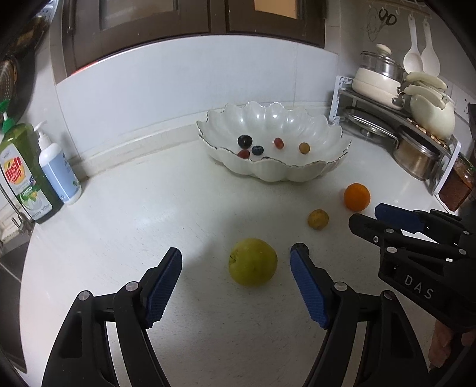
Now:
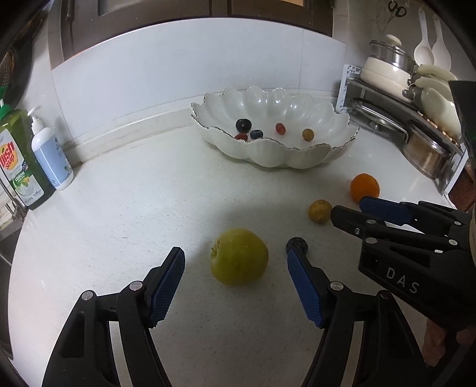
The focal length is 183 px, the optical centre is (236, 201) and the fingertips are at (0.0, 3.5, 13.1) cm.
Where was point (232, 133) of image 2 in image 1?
[236, 150]
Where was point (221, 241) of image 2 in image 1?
[238, 250]
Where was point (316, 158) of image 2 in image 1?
[313, 172]
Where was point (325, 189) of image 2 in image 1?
[321, 199]
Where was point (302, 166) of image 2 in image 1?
[300, 180]
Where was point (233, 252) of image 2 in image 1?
[249, 258]
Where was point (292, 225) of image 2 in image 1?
[293, 232]
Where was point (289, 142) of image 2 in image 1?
[287, 156]
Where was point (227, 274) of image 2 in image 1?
[244, 277]
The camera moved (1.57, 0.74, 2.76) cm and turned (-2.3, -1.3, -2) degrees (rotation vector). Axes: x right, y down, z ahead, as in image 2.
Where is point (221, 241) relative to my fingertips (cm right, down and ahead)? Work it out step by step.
In image 1: (238, 250)
Lens distortion: small
Corrected for the turn = (238, 250) rotated by (2.3, 1.3, 2) degrees = (241, 242)
Disparity in x = 241 - 221 = 20 px
Pixels from centre = 241 - 236 = 5 px
Depth = (focal length * move right - pixels from centre * move ahead) / disparity = (183 * 1.57 - 5 * 2.76) / 20 = (287.31 - 13.8) / 20 = 273.51 / 20 = 13.7 cm
Right of the camera = (x - centre x) * depth / focal length = (221 - 236) * 13.7 / 183 = -1.1 cm
Down from the camera = (y - centre y) * depth / focal length = (241 - 201) * 13.7 / 183 = 3.0 cm
From the fingertips = (right, down, depth) - fingertips = (-1.1, 3.0, 13.7) - (0.0, 3.5, 13.1) = (-1.1, -0.5, 0.6) cm
Would the fingertips close on that exact spot? maybe
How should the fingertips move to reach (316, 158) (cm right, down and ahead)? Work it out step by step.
In image 1: (313, 172)
Lens distortion: small
Corrected for the turn = (313, 172) rotated by (2.3, 1.3, 2) degrees = (320, 167)
Disparity in y = 167 - 158 = 9 px, too small to triangulate
Estimated depth ≈ 20.4 cm
Right of the camera ≈ 9.9 cm
Down from the camera ≈ -5.3 cm
From the fingertips = (right, down, depth) - fingertips = (9.9, -5.3, 20.4) - (0.0, 3.5, 13.1) = (9.9, -8.8, 7.3) cm
Would the fingertips close on that exact spot? no
